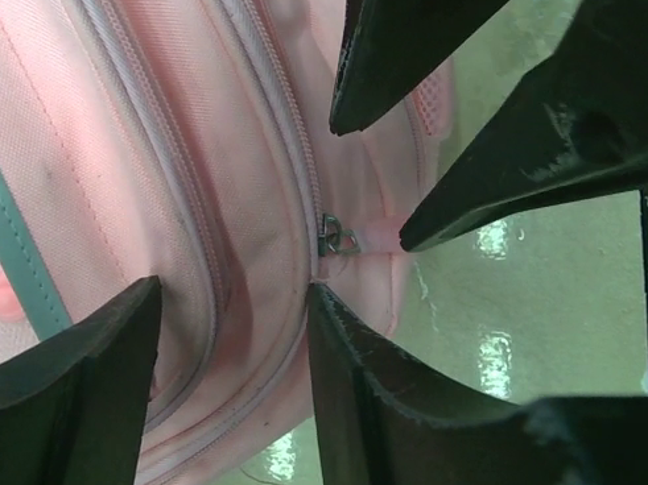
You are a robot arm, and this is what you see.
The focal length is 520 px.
The left/right displacement of the bag at (x=119, y=56) relative to the tool tip is 2.7 centimeters to the left.
The small metal zip slider at (x=337, y=240) lies roughly 3.7 centimeters from the fingertips.
Looking through the camera, the bag at (x=119, y=56) is about 12.8 centimeters away.
